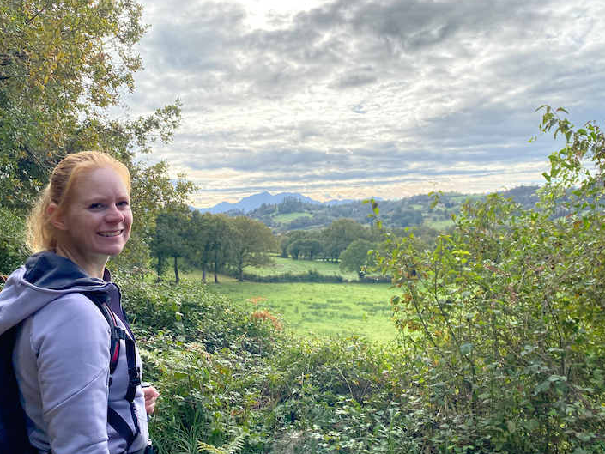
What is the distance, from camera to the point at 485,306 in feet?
11.1

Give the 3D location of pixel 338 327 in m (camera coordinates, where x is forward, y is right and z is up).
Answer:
(12.28, 1.15, -3.22)

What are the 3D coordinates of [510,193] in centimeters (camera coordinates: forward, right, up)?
(458, 247, 40)

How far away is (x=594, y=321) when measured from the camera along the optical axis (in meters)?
2.86

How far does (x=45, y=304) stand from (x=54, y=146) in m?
8.61

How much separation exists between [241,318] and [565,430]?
660 cm

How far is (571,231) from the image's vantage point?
3.31 metres

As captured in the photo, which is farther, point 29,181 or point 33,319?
point 29,181

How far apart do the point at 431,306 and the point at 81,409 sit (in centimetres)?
334

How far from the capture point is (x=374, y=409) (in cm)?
405

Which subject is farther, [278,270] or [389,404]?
[278,270]

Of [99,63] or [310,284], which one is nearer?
[99,63]

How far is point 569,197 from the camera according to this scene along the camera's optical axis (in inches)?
138

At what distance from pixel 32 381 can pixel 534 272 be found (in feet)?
11.8

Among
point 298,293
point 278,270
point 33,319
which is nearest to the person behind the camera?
point 33,319

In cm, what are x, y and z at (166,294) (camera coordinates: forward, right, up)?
(739, -263, -132)

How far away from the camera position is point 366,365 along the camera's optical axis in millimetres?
5615

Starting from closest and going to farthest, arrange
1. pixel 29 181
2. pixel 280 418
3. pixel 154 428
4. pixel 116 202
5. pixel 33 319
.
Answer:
pixel 33 319 < pixel 116 202 < pixel 154 428 < pixel 280 418 < pixel 29 181

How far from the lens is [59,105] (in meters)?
7.54

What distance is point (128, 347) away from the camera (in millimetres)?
1453

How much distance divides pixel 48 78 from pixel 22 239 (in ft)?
9.02

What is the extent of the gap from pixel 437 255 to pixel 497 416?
57.3 inches

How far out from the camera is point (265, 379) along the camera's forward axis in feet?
16.6
